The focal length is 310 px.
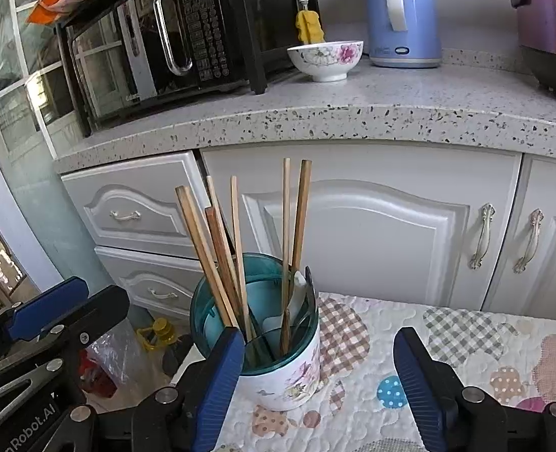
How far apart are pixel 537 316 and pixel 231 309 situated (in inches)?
19.31

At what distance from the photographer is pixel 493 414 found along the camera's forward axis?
0.183ft

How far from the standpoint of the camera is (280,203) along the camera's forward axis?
1.515 ft

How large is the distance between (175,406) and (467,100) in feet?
1.243

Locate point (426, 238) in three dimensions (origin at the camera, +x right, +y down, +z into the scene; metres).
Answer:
(0.202, 0.015, 0.391)

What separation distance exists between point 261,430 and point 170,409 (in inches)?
10.97

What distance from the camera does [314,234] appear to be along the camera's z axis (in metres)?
0.465

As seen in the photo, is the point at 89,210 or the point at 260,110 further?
the point at 89,210

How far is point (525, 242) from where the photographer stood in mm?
322

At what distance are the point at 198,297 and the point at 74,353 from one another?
0.195 meters

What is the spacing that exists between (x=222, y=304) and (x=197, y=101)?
420 millimetres

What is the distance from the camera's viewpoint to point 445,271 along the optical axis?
409mm

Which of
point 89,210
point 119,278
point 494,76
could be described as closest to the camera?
point 494,76

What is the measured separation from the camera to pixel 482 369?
0.277 m

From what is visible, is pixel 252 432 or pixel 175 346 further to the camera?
pixel 175 346

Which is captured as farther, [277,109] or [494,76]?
[494,76]

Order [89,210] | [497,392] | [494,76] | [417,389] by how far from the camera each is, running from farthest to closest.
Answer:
1. [89,210]
2. [494,76]
3. [497,392]
4. [417,389]

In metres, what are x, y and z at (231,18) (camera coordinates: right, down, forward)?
(-0.080, -0.316, 0.393)

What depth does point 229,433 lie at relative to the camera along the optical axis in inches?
11.46

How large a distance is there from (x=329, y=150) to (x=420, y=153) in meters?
0.109

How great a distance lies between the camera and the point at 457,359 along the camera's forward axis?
30.0cm

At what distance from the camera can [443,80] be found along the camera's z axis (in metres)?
0.395

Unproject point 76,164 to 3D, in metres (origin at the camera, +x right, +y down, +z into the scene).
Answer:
(-0.445, -0.144, 0.572)
